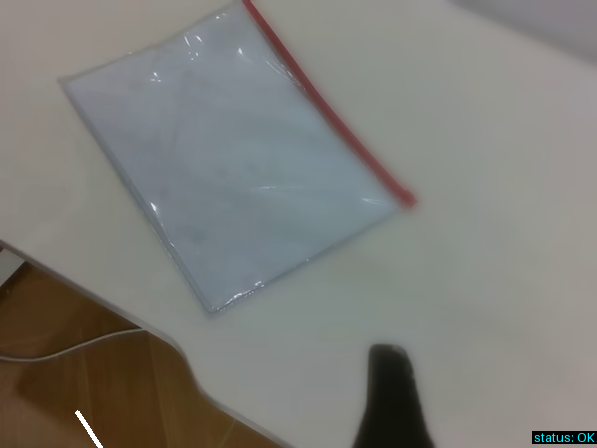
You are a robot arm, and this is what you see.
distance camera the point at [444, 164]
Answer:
~23.8 in
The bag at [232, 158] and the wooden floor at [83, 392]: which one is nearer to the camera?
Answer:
The bag
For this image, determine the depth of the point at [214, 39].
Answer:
~26.2 in
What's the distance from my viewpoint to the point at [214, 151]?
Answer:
~23.0 in
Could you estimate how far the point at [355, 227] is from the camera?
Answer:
~21.8 in
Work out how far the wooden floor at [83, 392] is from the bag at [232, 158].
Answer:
~34.1 in
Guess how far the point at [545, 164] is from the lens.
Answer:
~24.4 in
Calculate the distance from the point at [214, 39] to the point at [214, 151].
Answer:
~6.5 in
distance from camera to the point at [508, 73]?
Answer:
~27.1 in
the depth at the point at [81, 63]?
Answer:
~24.8 in
